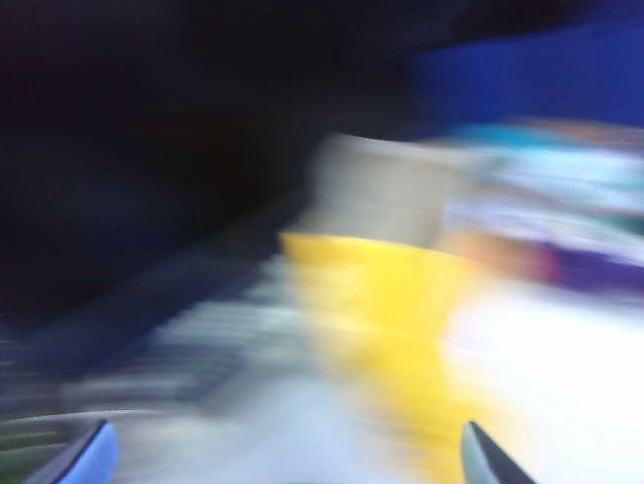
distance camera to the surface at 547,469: 16.4in
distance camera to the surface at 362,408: 20.7in
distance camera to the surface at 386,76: 20.6in
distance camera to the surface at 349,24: 18.6in
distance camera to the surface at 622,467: 15.7in
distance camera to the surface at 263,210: 19.8in
